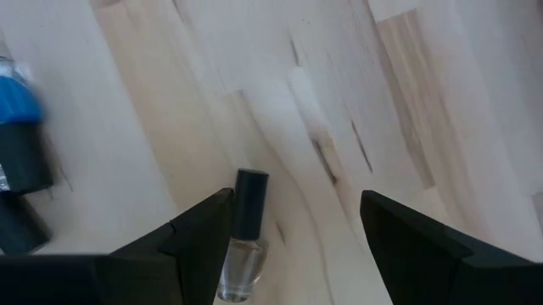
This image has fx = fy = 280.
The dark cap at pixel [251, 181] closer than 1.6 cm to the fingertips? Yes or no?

no

